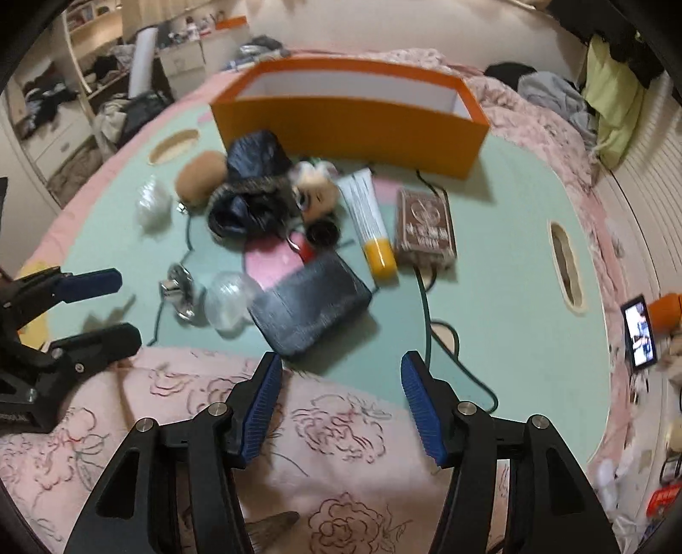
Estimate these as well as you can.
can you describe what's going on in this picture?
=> a pale green board sits on a bed in a cluttered room, with a bunch of small items gathered on it and an open orange box at the back. black gripper fingers with blue pads reach in from the bottom, and another gripper shows at the left. clothes and other odds and ends are piled around the room.
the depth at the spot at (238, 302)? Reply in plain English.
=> 147 mm from the camera.
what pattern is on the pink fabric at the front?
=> outlined flowers and leaves
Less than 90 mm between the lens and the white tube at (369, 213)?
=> no
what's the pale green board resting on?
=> it's resting on a bed covered with pink floral fabric.
